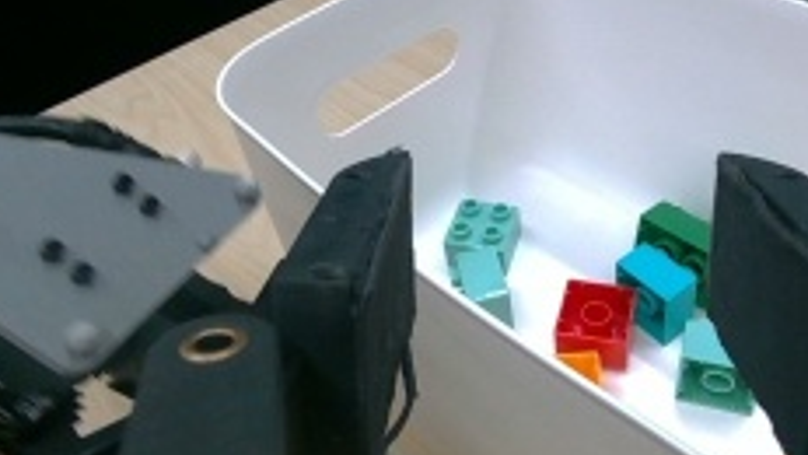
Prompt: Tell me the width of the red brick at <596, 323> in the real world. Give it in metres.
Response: 0.03 metres

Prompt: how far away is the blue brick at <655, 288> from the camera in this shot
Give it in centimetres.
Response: 33 centimetres

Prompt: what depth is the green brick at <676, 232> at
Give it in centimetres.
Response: 35 centimetres

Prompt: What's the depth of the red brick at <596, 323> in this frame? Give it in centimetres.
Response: 33 centimetres

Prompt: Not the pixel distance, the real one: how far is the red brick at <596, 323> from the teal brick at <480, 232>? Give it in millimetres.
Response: 80 millimetres

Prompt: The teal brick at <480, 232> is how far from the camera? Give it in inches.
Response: 15 inches

